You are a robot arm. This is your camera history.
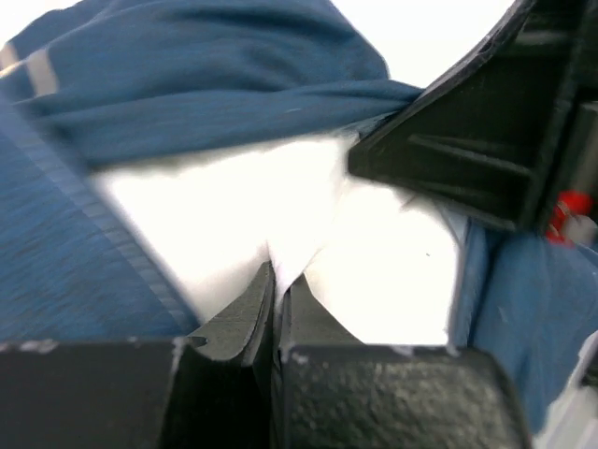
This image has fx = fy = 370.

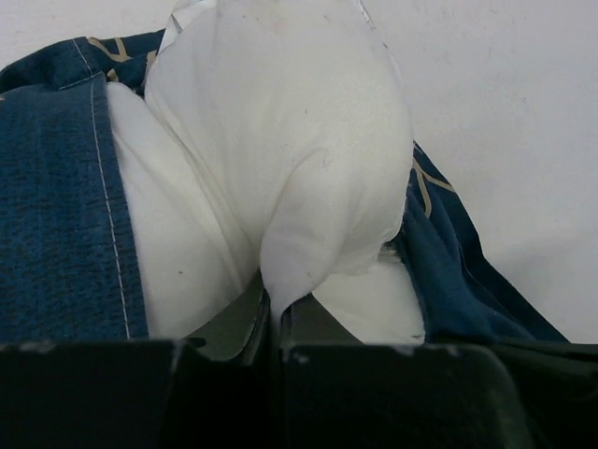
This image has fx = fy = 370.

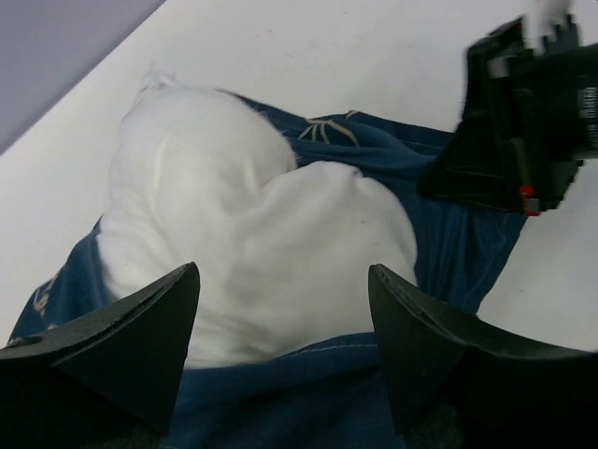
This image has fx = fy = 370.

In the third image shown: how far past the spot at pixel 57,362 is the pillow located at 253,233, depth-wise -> 16.1 cm
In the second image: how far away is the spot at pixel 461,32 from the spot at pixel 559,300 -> 29.5 cm
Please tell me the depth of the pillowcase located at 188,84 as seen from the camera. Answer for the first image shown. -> 15.4 cm
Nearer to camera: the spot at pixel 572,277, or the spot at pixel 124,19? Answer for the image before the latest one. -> The spot at pixel 124,19
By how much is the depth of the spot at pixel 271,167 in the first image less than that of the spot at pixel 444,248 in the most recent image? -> 11.6 cm
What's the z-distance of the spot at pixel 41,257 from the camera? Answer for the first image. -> 12.9 cm
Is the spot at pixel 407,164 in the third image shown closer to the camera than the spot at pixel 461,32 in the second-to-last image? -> Yes
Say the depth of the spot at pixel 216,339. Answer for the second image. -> 7.6 cm
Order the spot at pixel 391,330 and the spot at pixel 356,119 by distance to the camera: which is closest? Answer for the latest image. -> The spot at pixel 391,330
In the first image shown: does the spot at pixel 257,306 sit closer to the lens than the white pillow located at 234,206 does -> Yes
